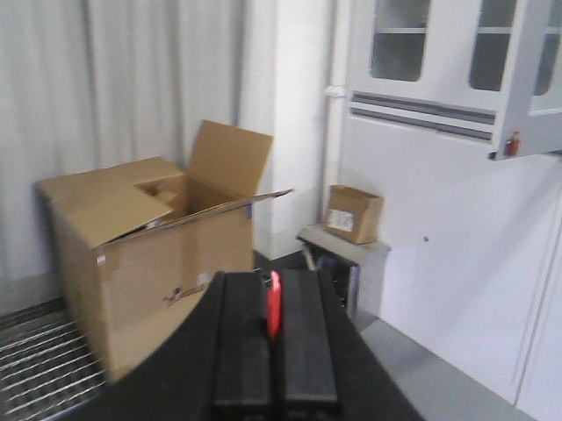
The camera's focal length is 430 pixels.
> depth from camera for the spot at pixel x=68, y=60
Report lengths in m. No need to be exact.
around 1.5 m
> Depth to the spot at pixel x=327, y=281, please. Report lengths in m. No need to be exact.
around 0.1 m
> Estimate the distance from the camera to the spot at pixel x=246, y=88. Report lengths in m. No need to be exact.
around 1.8 m
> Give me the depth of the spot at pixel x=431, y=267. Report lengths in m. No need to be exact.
around 1.6 m
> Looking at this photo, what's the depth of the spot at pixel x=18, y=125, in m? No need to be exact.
around 1.4 m
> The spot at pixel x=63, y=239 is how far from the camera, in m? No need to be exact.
around 1.3 m
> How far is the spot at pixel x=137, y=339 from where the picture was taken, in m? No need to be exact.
around 1.2 m
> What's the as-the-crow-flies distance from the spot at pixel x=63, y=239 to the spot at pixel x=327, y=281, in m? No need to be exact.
around 1.4 m
